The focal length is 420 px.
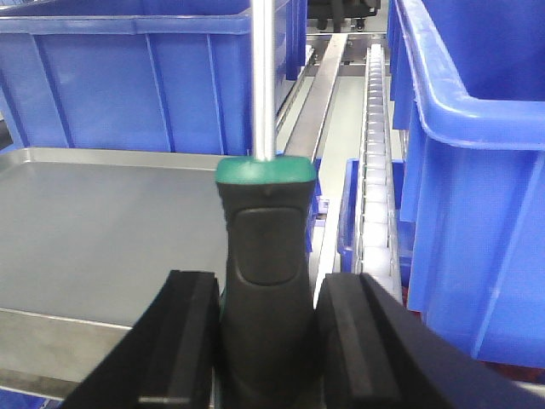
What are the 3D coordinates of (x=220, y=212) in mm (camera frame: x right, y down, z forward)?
(-51, 21, 408)

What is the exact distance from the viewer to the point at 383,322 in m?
0.09

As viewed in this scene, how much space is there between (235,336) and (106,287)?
0.871ft

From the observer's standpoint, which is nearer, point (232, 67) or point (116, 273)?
point (116, 273)

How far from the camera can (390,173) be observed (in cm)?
49.2

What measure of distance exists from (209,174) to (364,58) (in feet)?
2.24

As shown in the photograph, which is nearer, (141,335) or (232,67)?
(141,335)

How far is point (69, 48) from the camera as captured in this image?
45.8cm

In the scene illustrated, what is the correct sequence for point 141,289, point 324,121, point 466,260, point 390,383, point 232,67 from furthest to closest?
1. point 324,121
2. point 232,67
3. point 141,289
4. point 466,260
5. point 390,383

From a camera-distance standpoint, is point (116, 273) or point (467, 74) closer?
point (116, 273)

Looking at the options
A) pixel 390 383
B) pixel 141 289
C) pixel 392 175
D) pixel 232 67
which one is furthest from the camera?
pixel 392 175

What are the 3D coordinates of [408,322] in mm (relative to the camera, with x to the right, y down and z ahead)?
(28, 27, 87)

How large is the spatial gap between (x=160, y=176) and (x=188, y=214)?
0.09m

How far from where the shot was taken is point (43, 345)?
0.30 meters

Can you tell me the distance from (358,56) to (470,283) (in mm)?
871

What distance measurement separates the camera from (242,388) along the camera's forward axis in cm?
10.0

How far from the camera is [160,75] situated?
1.486ft

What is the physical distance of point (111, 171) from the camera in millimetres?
494

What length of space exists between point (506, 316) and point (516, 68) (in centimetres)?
44.7

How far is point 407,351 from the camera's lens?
77 mm

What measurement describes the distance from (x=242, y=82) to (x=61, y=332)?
11.22 inches

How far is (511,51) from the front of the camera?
0.56m

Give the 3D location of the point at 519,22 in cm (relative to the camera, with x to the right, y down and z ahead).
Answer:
(31.4, -21.4, 53.9)
